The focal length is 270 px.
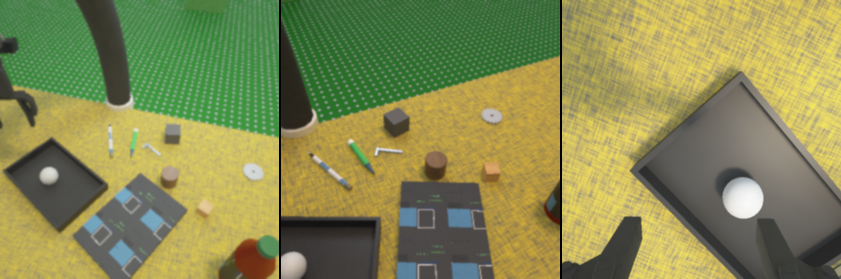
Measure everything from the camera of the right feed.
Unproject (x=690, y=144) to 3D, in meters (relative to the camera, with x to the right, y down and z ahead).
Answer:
(-0.012, 0.006, 0.298)

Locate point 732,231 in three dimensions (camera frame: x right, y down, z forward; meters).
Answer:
(0.037, 0.110, 0.323)

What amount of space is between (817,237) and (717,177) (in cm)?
14.0

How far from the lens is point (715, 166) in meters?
0.30

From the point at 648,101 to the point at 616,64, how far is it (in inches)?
1.96

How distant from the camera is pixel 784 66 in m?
0.28

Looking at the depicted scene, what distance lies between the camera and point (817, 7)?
259 millimetres

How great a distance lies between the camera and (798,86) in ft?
0.92

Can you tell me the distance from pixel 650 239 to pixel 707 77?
0.21 m

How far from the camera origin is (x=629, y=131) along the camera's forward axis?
30.0cm

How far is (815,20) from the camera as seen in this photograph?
0.26 meters

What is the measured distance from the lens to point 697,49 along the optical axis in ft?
0.90

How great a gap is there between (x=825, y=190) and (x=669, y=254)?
20.3 cm

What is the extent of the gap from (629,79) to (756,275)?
0.28 m

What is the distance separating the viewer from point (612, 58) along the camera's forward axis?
11.06 inches

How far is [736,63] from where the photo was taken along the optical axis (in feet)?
0.91

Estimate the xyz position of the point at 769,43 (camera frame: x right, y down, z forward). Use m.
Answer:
(0.068, -0.096, 0.270)
